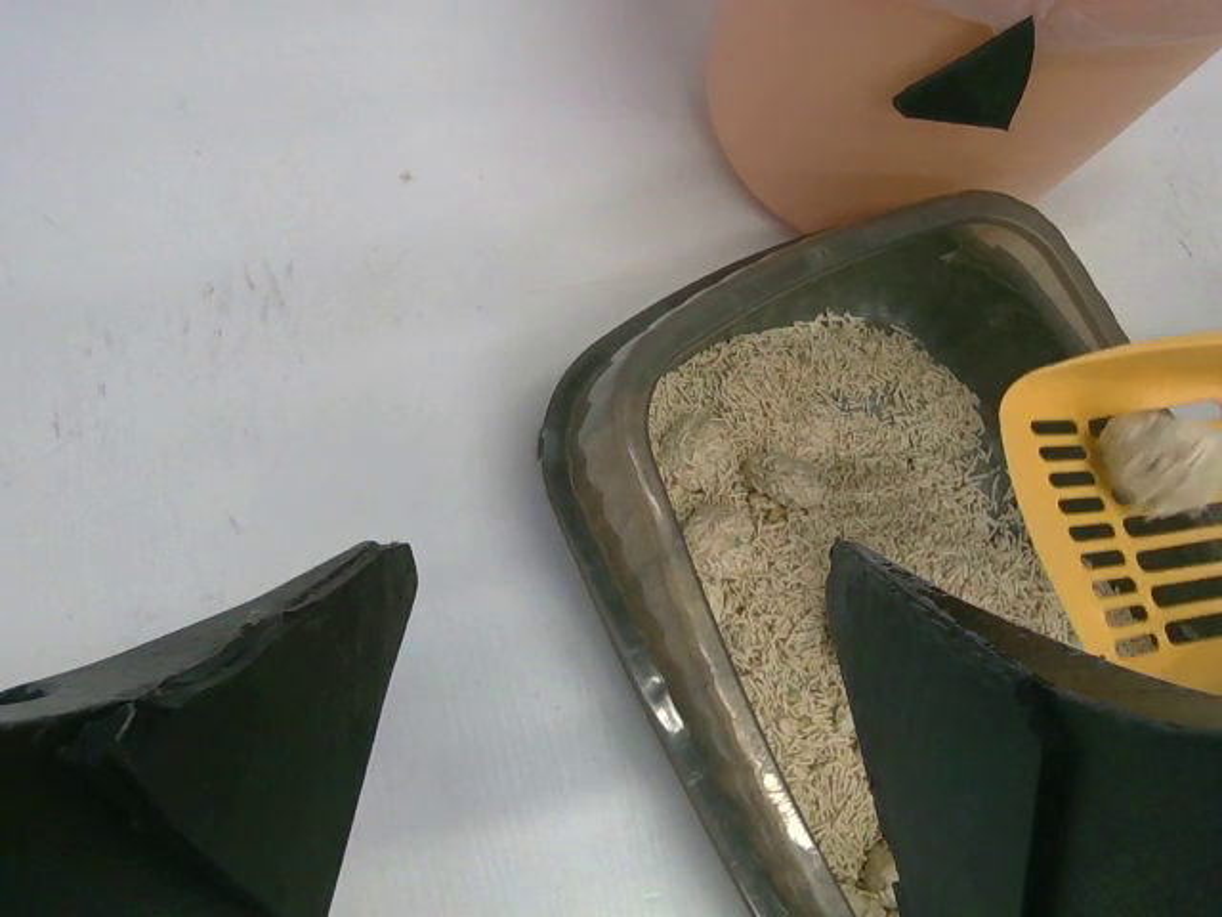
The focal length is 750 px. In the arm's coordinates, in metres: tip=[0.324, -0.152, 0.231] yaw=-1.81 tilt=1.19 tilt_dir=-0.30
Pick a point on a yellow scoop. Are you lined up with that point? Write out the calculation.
Yellow scoop: pixel (1135, 577)
Going straight down, the gripper lands at: (550, 643)
Gap right in the image ~ 0.157 m
Gap up in the image ~ 0.009 m
Image right, in the arm's axes = (cos(yaw), sin(yaw)) = (cos(-1.81), sin(-1.81)) = (-0.237, -0.972)
Image up, in the arm's axes = (-sin(yaw), cos(yaw)) = (0.972, -0.237)
Move = gap right * image right + gap up * image up = 0.157 * (-0.237, -0.972) + 0.009 * (0.972, -0.237) = (-0.028, -0.155) m
Target = tip + move = (0.324, -0.152) + (-0.028, -0.155) = (0.296, -0.307) m
Length of the move = sqrt((-0.028)**2 + (-0.155)**2) = 0.158 m
Lined up (within 0.02 m)? 0.158 >= 0.02, so no
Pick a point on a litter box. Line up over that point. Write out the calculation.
Litter box: pixel (969, 272)
Going straight down, the gripper lands at: (550, 643)
Gap right in the image ~ 0.196 m
Gap up in the image ~ 0.177 m
Image right, in the arm's axes = (cos(yaw), sin(yaw)) = (cos(-1.81), sin(-1.81)) = (-0.237, -0.972)
Image up, in the arm's axes = (-sin(yaw), cos(yaw)) = (0.972, -0.237)
Move = gap right * image right + gap up * image up = 0.196 * (-0.237, -0.972) + 0.177 * (0.972, -0.237) = (0.126, -0.232) m
Target = tip + move = (0.324, -0.152) + (0.126, -0.232) = (0.450, -0.384) m
Length of the move = sqrt(0.126**2 + (-0.232)**2) = 0.264 m
Lined up already (within 0.02 m)? 0.264 >= 0.02, so no
